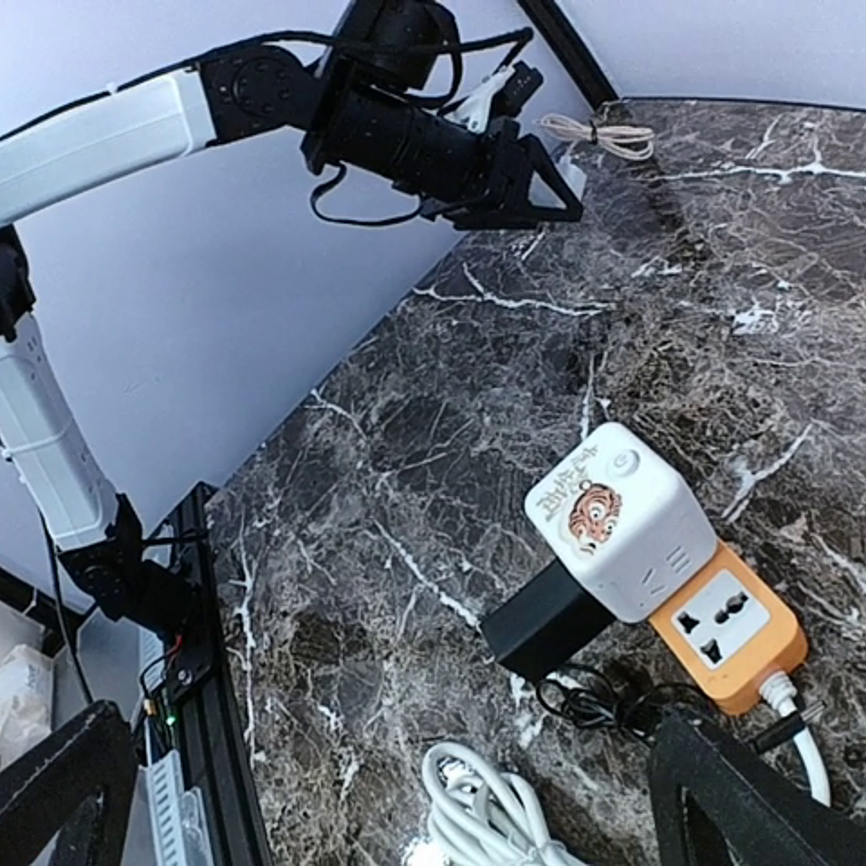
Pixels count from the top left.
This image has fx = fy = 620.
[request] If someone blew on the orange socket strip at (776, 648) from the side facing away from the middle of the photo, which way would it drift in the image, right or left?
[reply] left
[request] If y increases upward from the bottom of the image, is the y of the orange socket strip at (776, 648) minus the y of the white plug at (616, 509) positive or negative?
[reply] negative
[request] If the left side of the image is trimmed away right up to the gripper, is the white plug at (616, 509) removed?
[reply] no
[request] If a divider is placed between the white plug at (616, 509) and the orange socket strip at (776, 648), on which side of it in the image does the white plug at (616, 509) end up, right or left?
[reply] left
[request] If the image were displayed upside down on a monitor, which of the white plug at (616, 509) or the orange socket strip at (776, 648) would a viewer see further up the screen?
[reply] the orange socket strip
